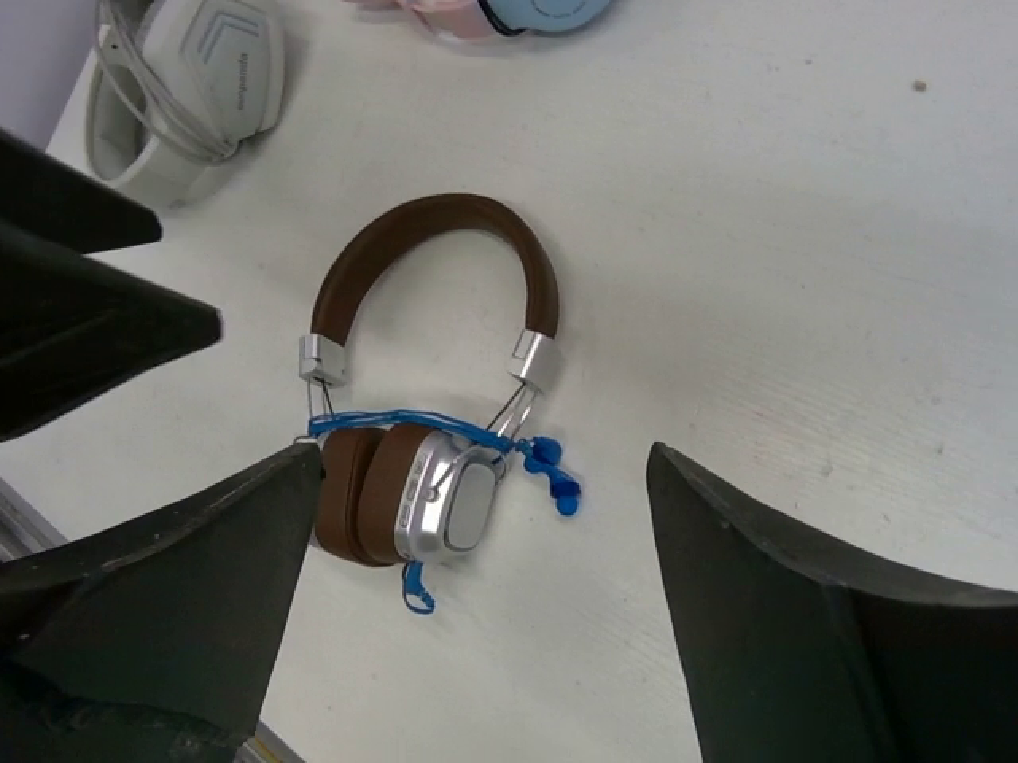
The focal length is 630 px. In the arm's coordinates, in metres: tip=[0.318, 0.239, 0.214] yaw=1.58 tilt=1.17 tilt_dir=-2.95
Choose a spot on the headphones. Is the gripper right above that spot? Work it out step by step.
Headphones: at (407, 491)
Spot straight below the gripper: (649, 506)
Gap right in the image ≈ -0.102 m
Gap up in the image ≈ 0.005 m
Image right, in the arm's axes = (cos(yaw), sin(yaw)) = (cos(1.58), sin(1.58)) = (-0.009, 1.000)
Image up, in the arm's axes = (-sin(yaw), cos(yaw)) = (-1.000, -0.009)
Move = gap right · image right + gap up · image up = -0.102 · (-0.009, 1.000) + 0.005 · (-1.000, -0.009) = (-0.004, -0.102) m
Target = tip + move = (0.318, 0.239) + (-0.004, -0.102) = (0.314, 0.137) m
Length of the move = √((-0.004)² + (-0.102)²) = 0.102 m
Lined up (within 0.02 m)? 0.102 ≥ 0.02, so no
